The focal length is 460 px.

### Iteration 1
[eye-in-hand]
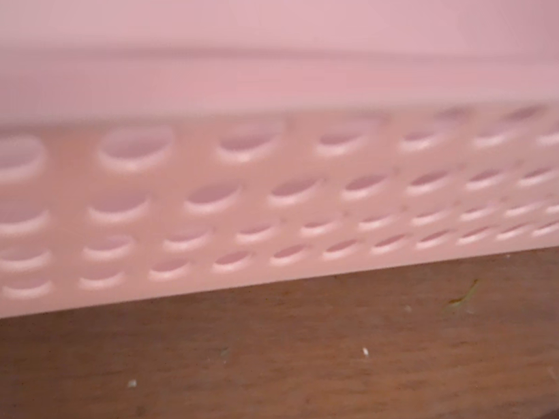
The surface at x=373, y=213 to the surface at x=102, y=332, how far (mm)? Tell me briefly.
Approximately 74 millimetres.
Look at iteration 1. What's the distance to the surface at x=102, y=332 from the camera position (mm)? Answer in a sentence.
It's 115 millimetres away.
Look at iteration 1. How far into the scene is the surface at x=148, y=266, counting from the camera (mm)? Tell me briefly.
Depth: 95 millimetres.

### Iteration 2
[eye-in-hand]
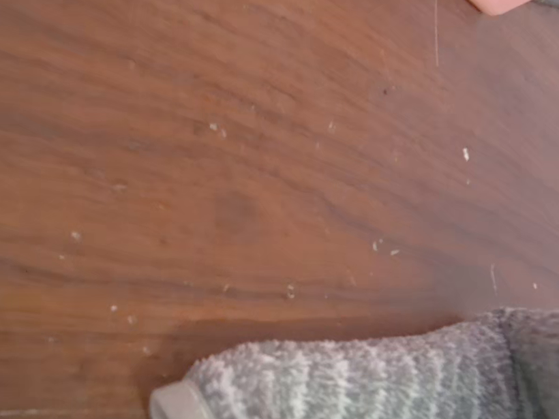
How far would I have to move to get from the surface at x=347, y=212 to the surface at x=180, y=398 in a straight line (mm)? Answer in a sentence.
It comes to 80 millimetres.
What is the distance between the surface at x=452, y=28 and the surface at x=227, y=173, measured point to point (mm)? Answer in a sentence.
I'd say 144 millimetres.
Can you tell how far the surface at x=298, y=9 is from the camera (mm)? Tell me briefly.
Roughly 149 millimetres from the viewpoint.

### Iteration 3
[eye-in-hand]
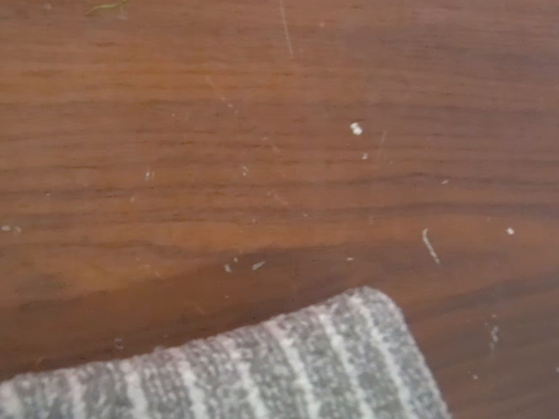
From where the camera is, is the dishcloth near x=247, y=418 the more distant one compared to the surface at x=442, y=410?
no
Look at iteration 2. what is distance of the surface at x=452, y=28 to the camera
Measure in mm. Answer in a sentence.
That's 220 millimetres.
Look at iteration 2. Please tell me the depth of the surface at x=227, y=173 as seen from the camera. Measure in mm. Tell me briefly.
Depth: 117 millimetres.
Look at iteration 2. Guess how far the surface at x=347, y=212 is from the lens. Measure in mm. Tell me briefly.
About 149 millimetres.
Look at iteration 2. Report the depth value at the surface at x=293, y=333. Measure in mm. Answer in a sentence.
I'd say 123 millimetres.
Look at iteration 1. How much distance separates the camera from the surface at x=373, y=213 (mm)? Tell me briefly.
Depth: 101 millimetres.
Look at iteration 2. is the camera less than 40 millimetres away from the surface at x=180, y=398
no
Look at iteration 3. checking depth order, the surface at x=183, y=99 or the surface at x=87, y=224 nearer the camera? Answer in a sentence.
That would be the surface at x=87, y=224.
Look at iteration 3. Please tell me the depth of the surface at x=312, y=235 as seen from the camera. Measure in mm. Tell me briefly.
Roughly 159 millimetres.
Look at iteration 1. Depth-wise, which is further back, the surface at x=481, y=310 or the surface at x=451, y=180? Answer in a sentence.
The more distant is the surface at x=481, y=310.
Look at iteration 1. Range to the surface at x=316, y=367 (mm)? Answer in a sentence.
I'd estimate 136 millimetres.
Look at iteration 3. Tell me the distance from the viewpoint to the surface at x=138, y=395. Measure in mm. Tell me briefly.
Close to 90 millimetres.
